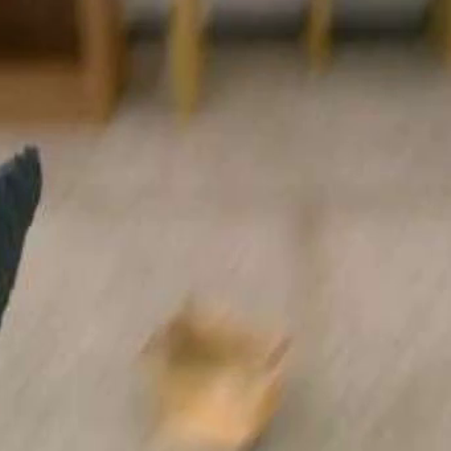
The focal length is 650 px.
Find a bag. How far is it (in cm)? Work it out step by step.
Location: (213, 377)
Opposite edges: (144, 364), (275, 409)
Apparent size = √((275 - 144)² + (409 - 364)²) = 139 px
Physical size ≈ 15.4 cm
Depth = focal length × physical size / apparent size = 650 × 15.4 / 139 = 72.0 cm
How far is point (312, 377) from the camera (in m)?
0.782
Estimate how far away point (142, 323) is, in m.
0.864
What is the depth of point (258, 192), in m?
1.118
